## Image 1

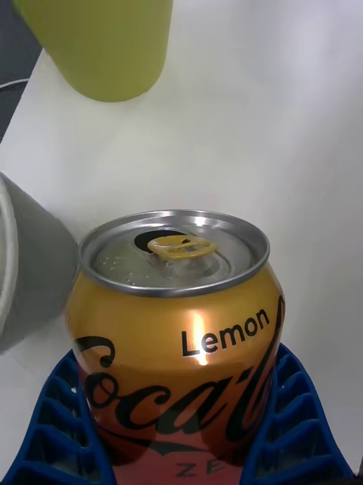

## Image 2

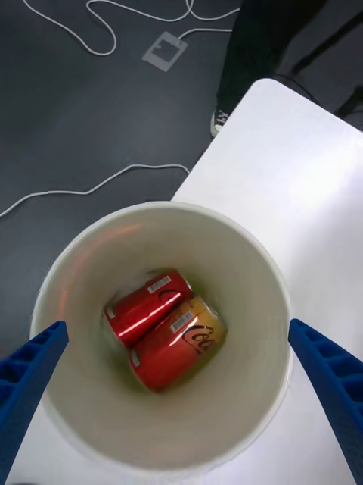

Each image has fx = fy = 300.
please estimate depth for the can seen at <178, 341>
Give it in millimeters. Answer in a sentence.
It's 338 mm away.
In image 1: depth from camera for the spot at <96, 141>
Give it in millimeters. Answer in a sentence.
I'd say 420 mm.
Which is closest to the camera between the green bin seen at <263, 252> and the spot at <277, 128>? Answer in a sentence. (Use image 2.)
The green bin seen at <263, 252> is the nearer one.
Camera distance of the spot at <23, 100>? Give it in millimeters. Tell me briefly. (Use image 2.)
1469 mm or so.
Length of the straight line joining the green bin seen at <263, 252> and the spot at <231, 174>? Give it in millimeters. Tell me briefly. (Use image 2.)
Straight line: 335 mm.
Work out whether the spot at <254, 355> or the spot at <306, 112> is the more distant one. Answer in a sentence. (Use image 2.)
The spot at <306, 112>, it's more distant.
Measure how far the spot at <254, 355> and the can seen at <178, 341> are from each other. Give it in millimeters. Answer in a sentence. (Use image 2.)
It comes to 92 mm.
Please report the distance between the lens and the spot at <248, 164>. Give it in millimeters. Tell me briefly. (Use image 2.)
About 562 mm.
